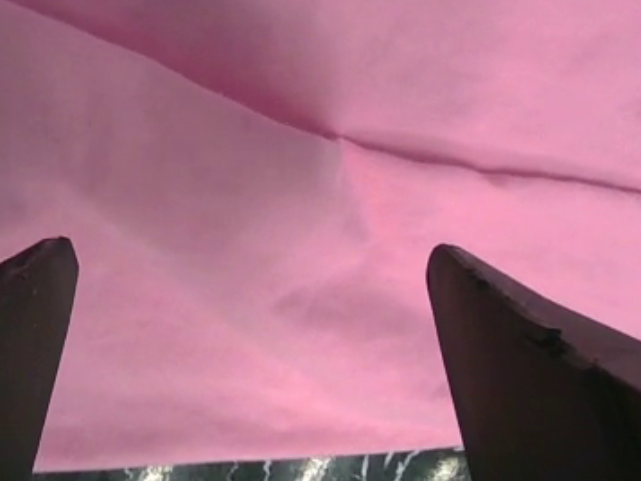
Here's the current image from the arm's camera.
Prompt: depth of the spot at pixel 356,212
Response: Its depth is about 20.6 centimeters.

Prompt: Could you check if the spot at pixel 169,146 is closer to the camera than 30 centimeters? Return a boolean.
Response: true

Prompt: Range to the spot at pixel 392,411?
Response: 26.6 centimeters, roughly.

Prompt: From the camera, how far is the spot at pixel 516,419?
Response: Around 10.5 centimeters.

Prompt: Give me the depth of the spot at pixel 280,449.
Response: 24.9 centimeters or so.

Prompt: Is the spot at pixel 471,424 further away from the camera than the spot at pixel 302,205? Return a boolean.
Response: false

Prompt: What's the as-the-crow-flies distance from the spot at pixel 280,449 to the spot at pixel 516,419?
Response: Best guess: 15.7 centimeters.

